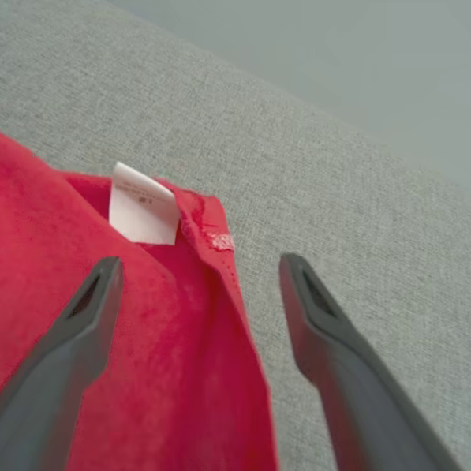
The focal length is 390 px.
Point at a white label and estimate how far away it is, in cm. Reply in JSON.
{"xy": [143, 204], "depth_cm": 13.9}
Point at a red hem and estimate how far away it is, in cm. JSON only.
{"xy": [232, 308], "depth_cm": 13.5}
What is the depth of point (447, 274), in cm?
20.3
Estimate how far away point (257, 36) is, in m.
0.526
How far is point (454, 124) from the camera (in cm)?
52.9
